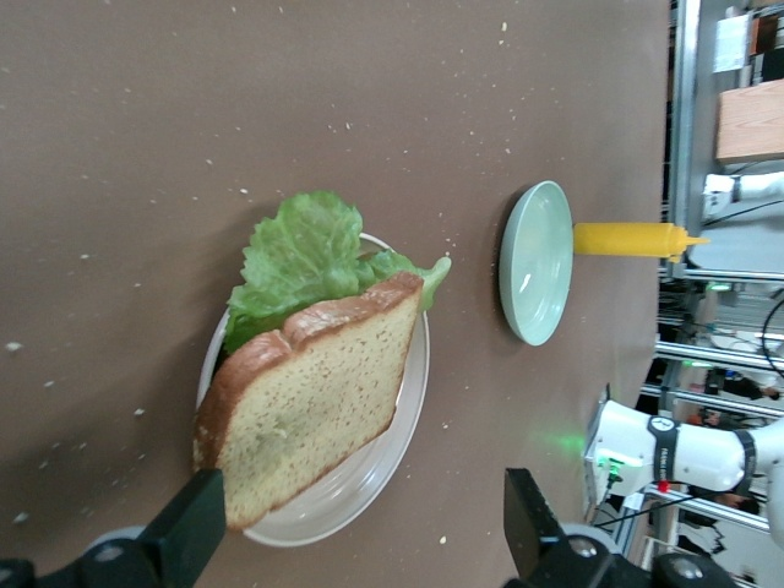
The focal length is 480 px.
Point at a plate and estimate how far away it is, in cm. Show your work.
Location: (537, 245)
Opposite edges: (529, 343), (542, 182)
Size in the image = sqrt((542 - 529)**2 + (343 - 182)**2) = 162 px
True size ~ 19.2 cm
Depth = focal length * true size / size in the image = 480 * 19.2 / 162 = 56.9 cm
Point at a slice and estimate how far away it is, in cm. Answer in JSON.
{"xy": [306, 392], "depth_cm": 22.9}
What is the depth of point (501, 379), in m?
0.57
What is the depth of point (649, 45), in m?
1.05
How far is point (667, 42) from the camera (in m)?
1.21
